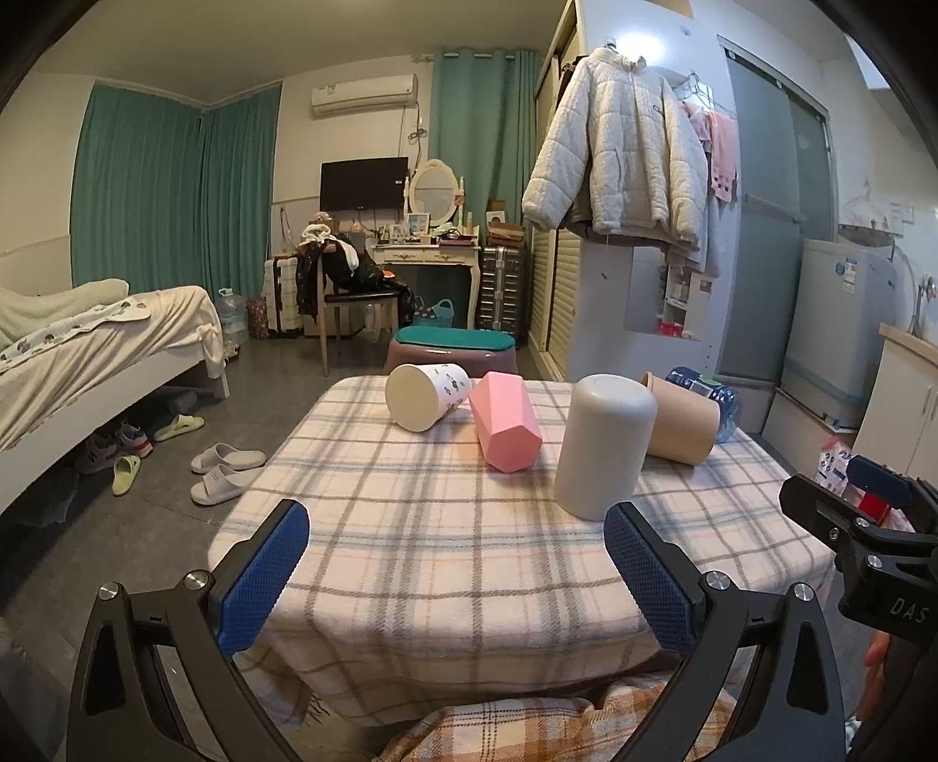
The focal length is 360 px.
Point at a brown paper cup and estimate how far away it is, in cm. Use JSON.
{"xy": [689, 419], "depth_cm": 29.9}
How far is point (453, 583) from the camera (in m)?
0.21
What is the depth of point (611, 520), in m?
0.10
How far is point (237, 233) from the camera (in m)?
2.70
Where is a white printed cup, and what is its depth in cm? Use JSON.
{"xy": [421, 395], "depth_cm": 37.0}
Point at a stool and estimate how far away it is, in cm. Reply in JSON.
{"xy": [480, 353], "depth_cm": 84.2}
